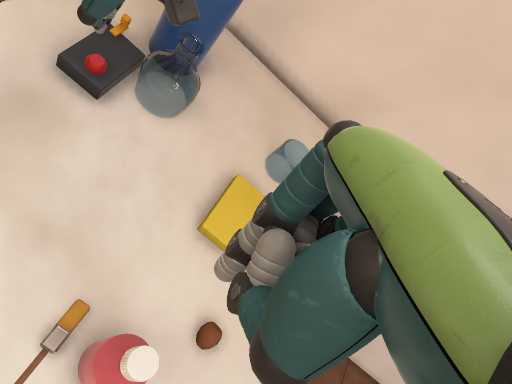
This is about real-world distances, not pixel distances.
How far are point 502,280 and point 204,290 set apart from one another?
571 mm

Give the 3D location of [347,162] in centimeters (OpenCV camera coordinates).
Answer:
(2.8, -0.9, 11.8)

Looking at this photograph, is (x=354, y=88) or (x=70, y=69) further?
(x=354, y=88)

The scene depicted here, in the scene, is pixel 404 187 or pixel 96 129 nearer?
pixel 404 187

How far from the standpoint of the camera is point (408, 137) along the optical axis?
867 mm

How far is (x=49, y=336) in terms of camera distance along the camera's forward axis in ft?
1.555

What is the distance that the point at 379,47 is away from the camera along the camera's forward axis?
2.486 ft

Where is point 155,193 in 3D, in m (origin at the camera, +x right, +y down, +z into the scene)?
(-0.162, 0.002, 0.628)

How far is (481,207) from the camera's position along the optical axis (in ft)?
0.300

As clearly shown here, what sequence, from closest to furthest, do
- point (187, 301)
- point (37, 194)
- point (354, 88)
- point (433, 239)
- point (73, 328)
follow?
point (433, 239), point (73, 328), point (37, 194), point (187, 301), point (354, 88)

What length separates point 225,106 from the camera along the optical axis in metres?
0.775

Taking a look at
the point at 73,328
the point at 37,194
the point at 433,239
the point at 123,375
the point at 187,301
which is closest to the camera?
the point at 433,239

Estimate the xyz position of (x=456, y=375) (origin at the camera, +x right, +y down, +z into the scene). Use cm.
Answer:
(3.5, 3.2, 6.9)

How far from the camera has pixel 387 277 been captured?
87 mm

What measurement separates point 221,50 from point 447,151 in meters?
0.534

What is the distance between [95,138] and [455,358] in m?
0.619

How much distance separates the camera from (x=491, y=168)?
830mm

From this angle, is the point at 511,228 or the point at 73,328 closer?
the point at 511,228

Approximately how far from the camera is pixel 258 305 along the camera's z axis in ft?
0.454

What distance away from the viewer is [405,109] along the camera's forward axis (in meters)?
0.823

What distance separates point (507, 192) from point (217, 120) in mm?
647

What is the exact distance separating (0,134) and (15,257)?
0.571 ft
